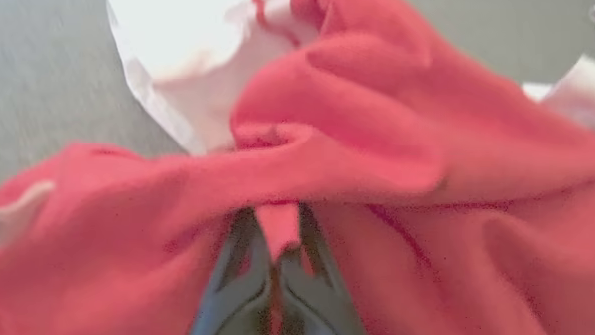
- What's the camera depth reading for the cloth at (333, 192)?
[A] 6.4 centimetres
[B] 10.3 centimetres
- B
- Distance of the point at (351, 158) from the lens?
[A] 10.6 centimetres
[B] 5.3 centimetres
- A
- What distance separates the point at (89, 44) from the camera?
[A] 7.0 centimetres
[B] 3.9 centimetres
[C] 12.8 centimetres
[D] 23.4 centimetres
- D
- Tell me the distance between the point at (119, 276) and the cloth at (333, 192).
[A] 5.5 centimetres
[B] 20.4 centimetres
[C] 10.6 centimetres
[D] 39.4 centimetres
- A
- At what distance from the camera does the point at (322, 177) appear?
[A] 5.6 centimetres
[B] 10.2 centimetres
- B
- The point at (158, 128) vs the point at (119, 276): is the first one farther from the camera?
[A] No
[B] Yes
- B
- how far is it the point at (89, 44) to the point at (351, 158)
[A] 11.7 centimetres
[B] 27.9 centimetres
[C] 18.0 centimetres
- C
